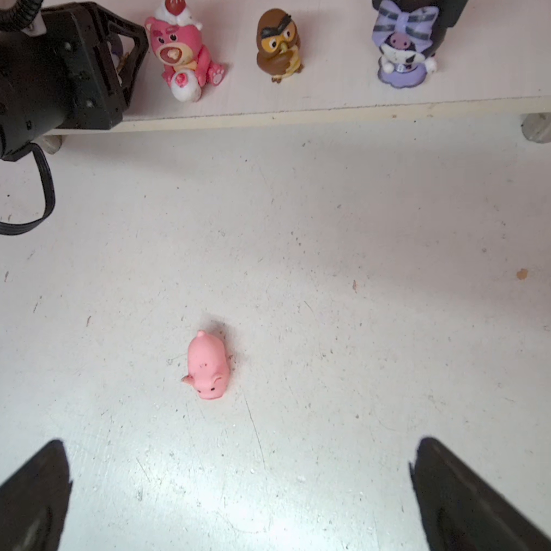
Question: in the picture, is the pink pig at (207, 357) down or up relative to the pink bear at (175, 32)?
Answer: Down

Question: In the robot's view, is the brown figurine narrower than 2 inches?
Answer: Yes

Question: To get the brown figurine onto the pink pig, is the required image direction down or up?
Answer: Down

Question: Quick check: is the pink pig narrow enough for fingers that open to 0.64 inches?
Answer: No

